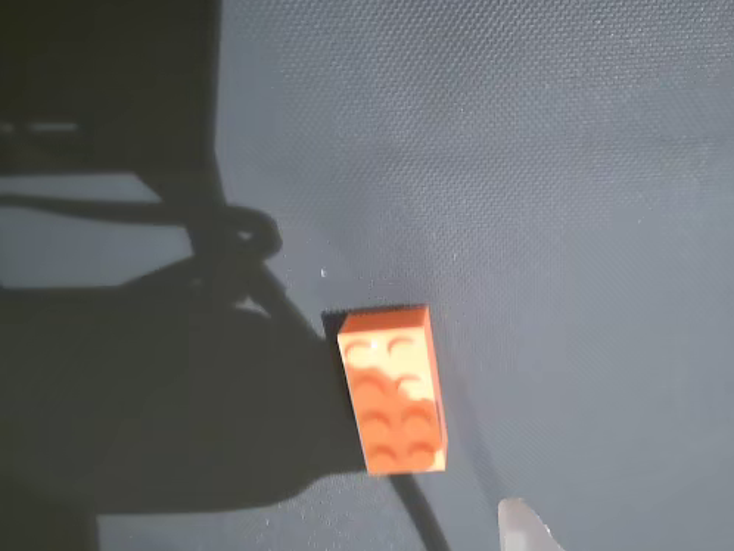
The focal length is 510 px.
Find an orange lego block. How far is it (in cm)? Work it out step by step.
Position in the image: (388, 352)
Opposite edges: (381, 312), (404, 471)
Size in the image = √((404 − 381)² + (471 − 312)²) = 161 px
Real size ≈ 3.4 cm
Depth = focal length × real size / size in the image = 510 × 3.4 / 161 = 10.8 cm
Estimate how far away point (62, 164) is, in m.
0.096
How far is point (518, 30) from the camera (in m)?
0.091
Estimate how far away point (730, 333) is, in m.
0.111
